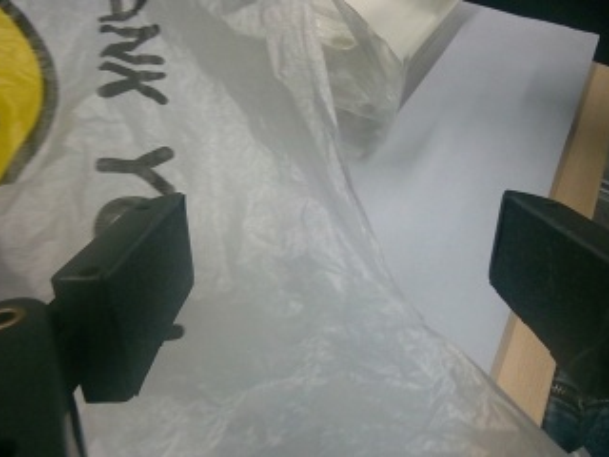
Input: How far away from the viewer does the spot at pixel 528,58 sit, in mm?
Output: approximately 444 mm
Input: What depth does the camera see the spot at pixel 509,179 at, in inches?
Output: approximately 13.1 in
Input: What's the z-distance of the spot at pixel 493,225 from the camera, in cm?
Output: approximately 30.5 cm
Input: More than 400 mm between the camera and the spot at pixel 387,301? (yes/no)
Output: no
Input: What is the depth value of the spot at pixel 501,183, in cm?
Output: approximately 33.1 cm
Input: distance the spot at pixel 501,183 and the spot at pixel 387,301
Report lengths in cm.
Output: approximately 15.7 cm
